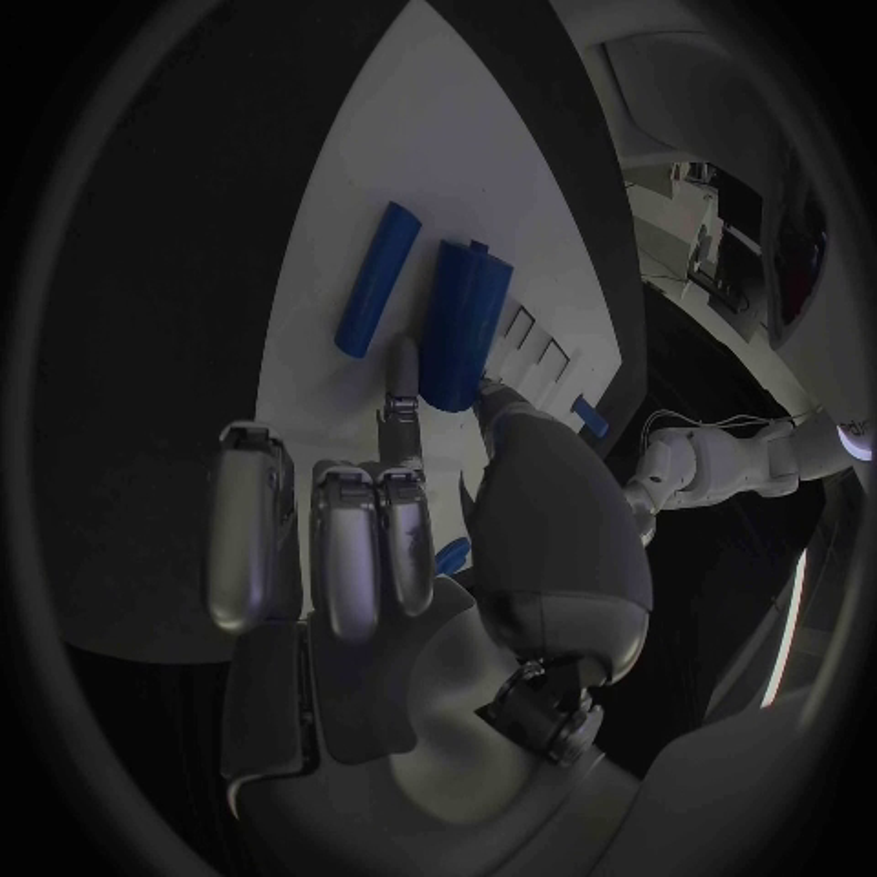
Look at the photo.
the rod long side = 2 inches
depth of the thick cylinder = 4 inches
